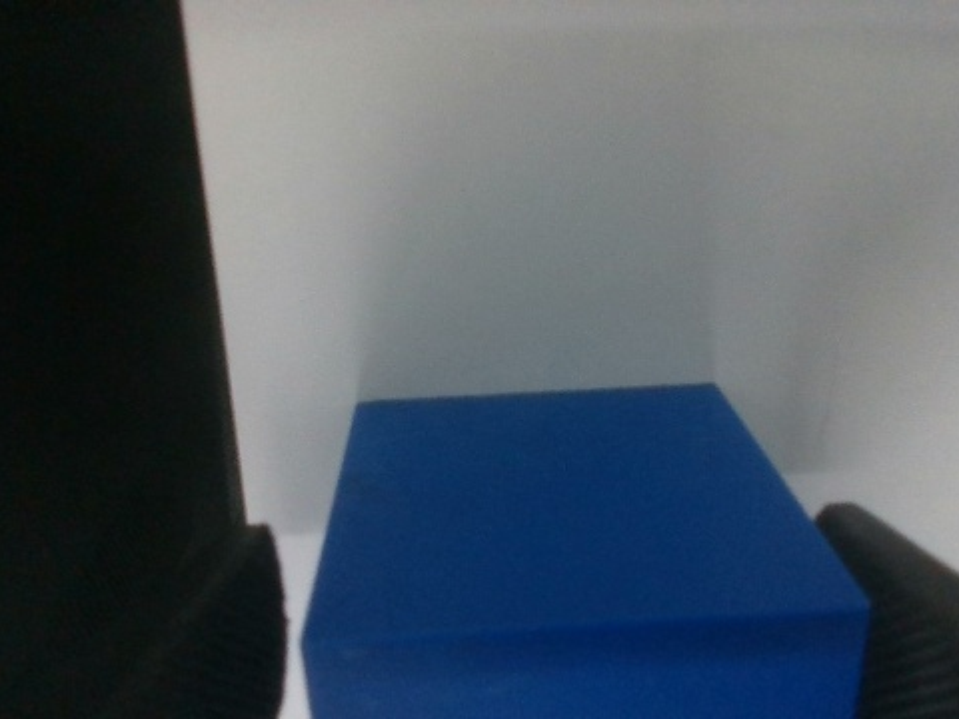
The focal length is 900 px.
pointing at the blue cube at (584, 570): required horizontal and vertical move Right 0.003 metres and up 0.016 metres
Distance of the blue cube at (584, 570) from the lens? About 0.097 metres
